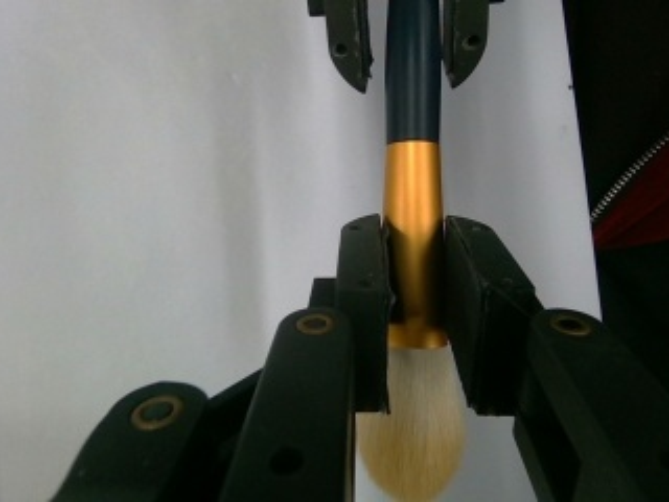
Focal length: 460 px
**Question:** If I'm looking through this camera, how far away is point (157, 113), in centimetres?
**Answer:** 19.0 centimetres

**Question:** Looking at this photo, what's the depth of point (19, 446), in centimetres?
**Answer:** 18.6 centimetres

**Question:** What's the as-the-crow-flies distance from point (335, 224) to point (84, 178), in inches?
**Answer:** 4.0 inches

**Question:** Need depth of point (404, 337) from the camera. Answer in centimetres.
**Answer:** 9.5 centimetres

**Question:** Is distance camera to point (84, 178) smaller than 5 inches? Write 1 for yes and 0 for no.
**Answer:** 0

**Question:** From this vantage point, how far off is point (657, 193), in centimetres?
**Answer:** 20.7 centimetres

